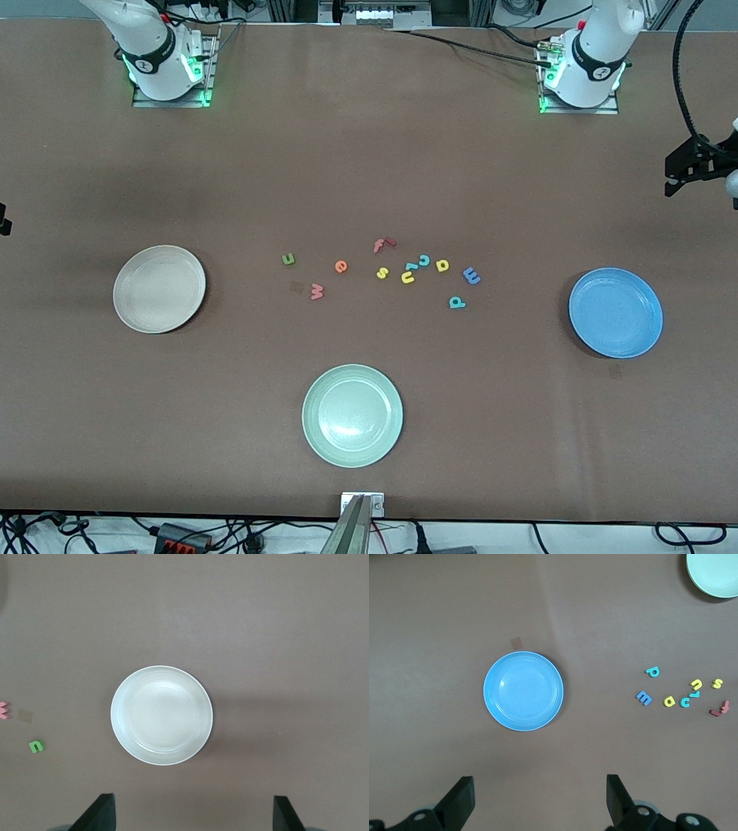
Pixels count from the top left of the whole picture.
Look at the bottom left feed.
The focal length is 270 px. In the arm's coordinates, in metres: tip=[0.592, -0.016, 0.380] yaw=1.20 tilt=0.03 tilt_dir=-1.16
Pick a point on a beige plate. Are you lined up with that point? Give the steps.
Beige plate: pixel (161, 714)
Spot straight below the gripper: (211, 709)
Gap right in the image ≈ -0.101 m
Gap up in the image ≈ -0.014 m
Image right, in the arm's axes = (cos(yaw), sin(yaw)) = (cos(1.20), sin(1.20)) = (0.362, 0.932)
Image up, in the arm's axes = (-sin(yaw), cos(yaw)) = (-0.932, 0.362)
Move = gap right × image right + gap up × image up = -0.101 × (0.362, 0.932) + (-0.014) × (-0.932, 0.362) = (-0.024, -0.099) m
Target = tip + move = (0.592, -0.016) + (-0.024, -0.099) = (0.568, -0.115) m
Distance to move = √((-0.024)² + (-0.099)²) = 0.102 m
Lined up (within 0.02 m)? 0.102 ≥ 0.02, so no
